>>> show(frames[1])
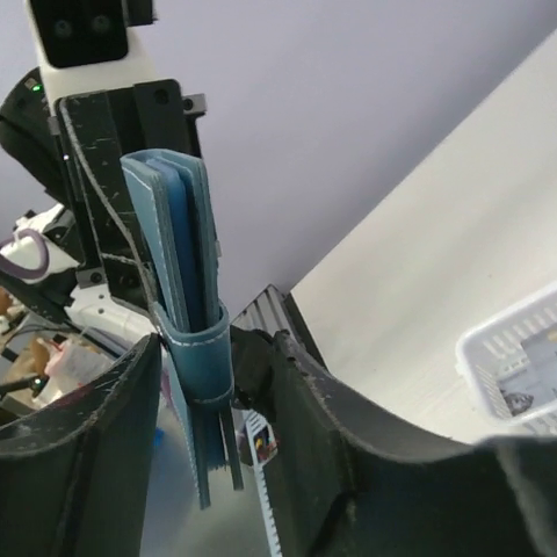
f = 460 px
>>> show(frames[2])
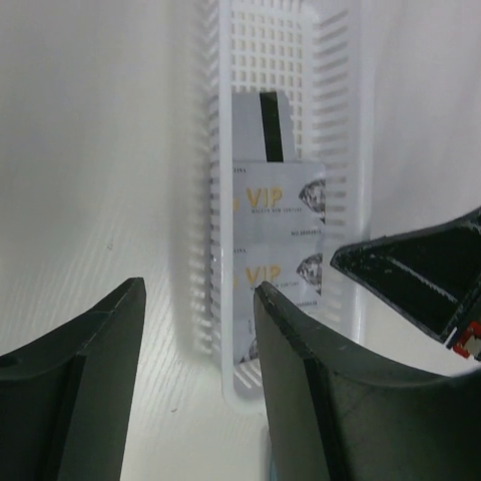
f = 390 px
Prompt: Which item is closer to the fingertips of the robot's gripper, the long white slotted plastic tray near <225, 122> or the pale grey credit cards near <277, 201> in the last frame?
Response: The long white slotted plastic tray.

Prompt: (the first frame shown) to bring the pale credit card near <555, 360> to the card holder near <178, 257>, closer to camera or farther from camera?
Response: Closer.

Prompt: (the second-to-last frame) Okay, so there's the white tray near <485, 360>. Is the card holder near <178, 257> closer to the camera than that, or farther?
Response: Closer.

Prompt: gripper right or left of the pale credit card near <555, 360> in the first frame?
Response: Left.

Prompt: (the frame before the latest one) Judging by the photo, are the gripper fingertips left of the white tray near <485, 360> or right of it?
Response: Left.

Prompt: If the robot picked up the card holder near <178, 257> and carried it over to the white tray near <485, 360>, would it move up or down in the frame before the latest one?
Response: Down.

